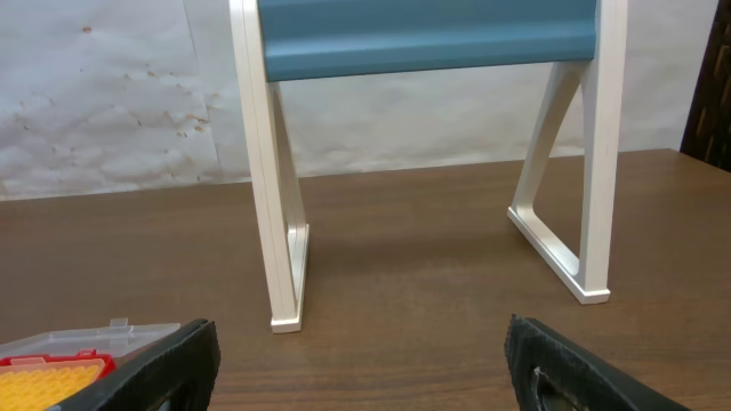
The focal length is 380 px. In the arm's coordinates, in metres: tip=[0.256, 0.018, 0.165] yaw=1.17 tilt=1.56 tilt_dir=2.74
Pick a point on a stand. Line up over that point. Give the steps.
Stand: pixel (423, 34)
Spot straight below the gripper: below the image
Gap right in the image ≈ 0.045 m
Gap up in the image ≈ 0.249 m
Image right, in the arm's axes = (cos(yaw), sin(yaw)) = (cos(1.17), sin(1.17)) = (0.390, 0.921)
Image up, in the arm's axes = (-sin(yaw), cos(yaw)) = (-0.921, 0.390)
Move = gap right * image right + gap up * image up = 0.045 * (0.390, 0.921) + 0.249 * (-0.921, 0.390) = (-0.212, 0.139) m
Goal = tip + move = (0.256, 0.018) + (-0.212, 0.139) = (0.044, 0.157) m
Distance to move = sqrt((-0.212)^2 + 0.139^2) = 0.254 m
Lined up before moving (within 0.02 m)? 0.254 >= 0.02, so no
